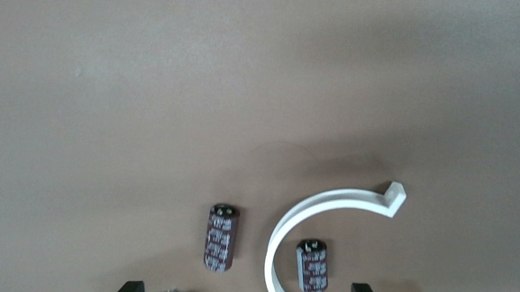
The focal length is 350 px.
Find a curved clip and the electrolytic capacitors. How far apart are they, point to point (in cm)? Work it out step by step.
Curved clip: pixel (283, 226), depth ≈ 32.9 cm
Electrolytic capacitors: pixel (223, 236), depth ≈ 33.2 cm
Offset in the image plane ≈ 5.8 cm
Depth offset = 33.2 - 32.9 = 0.3 cm
Distance = √(offset in the image plane² + depth offset²) = √(5.8² + 0.3²) = 5.8 cm
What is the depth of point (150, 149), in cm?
33.9
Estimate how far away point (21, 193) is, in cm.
36.5
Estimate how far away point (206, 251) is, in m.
0.344
